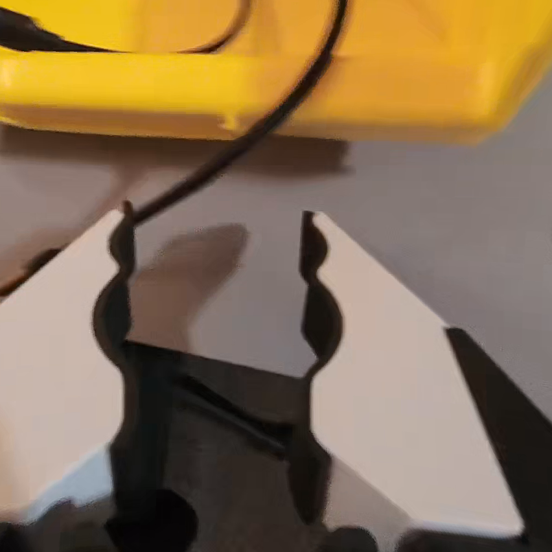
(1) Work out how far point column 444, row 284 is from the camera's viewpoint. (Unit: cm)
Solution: Looks like 17.4cm.
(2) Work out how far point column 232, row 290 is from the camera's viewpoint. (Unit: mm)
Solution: Roughly 186mm.
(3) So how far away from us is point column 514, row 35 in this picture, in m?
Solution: It's about 0.107m away.
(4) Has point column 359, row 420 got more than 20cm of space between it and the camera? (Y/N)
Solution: N
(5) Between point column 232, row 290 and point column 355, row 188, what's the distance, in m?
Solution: Looks like 0.055m.
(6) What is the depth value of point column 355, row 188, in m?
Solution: It's about 0.176m away.
